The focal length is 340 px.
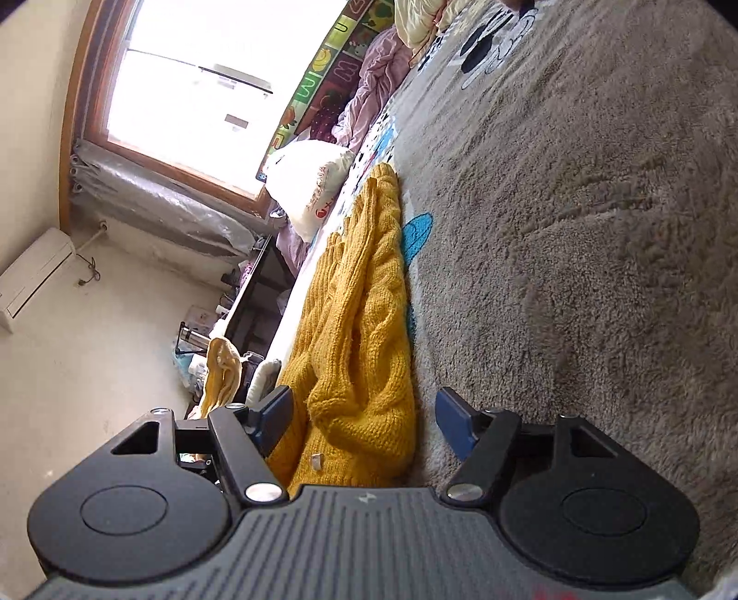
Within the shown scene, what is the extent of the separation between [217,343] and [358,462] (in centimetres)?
52.6

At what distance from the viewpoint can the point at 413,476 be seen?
147 mm

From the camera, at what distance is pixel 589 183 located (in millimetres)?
110

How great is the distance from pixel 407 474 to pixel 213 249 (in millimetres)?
2175

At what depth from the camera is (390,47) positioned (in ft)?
3.351

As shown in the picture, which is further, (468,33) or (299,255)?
(299,255)

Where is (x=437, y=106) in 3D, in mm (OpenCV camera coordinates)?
(95, -271, 389)

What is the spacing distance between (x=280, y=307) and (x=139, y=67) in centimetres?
186.2

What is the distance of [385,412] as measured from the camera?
0.519 feet

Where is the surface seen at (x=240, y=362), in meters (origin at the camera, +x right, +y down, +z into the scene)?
(-0.234, 0.095, 0.613)

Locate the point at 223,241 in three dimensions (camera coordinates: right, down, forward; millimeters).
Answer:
(-864, -429, 1959)

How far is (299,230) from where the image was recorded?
1.288 meters

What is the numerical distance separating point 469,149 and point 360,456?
229 millimetres

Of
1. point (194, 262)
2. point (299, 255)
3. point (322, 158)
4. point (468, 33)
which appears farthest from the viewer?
point (194, 262)

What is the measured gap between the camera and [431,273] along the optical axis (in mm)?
217

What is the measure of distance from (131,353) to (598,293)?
223.4cm

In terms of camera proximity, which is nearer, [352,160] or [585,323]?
[585,323]

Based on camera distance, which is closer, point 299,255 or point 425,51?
point 425,51

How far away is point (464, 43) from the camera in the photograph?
1.333ft

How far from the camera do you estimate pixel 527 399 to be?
108 mm

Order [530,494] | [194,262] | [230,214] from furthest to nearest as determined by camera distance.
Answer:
1. [194,262]
2. [230,214]
3. [530,494]

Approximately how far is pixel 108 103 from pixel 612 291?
2639 mm

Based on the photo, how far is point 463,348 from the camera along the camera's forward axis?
0.155 m
